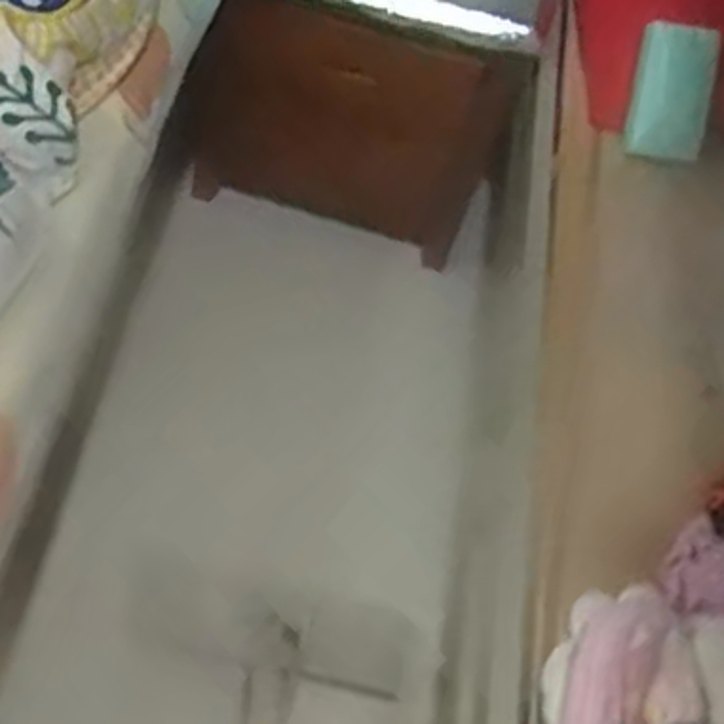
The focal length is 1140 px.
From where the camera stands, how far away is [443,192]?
196.7 centimetres

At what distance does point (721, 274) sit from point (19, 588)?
0.87 metres

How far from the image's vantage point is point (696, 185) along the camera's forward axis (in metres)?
1.48

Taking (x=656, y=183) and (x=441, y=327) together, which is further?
(x=441, y=327)

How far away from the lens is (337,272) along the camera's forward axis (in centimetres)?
197.5

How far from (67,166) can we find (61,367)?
23.2 cm

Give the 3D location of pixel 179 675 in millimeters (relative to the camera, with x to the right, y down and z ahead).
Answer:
(-207, 356, 1286)

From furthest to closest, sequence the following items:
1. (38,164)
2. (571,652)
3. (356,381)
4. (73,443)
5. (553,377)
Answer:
(356,381)
(73,443)
(553,377)
(38,164)
(571,652)

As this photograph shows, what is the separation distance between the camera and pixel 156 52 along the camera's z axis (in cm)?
134.1

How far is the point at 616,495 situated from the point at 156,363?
0.87m

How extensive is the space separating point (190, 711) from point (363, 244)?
0.98m

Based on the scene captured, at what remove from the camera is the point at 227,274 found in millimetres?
1947

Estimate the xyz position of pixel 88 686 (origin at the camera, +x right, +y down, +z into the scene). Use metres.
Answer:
(-0.304, 0.362, 1.252)

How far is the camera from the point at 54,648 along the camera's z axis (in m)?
1.30

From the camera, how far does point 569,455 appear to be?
4.212ft

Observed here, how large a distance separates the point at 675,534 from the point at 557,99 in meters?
0.65

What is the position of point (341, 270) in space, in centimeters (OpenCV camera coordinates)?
(-3.7, -15.7, 197.8)

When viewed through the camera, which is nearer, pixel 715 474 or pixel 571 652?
pixel 571 652

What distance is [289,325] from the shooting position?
6.346 ft

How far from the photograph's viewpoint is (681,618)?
105.6cm

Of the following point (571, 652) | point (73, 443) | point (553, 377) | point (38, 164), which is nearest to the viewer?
point (571, 652)

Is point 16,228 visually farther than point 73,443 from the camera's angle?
No

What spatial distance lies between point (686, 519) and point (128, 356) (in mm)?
974
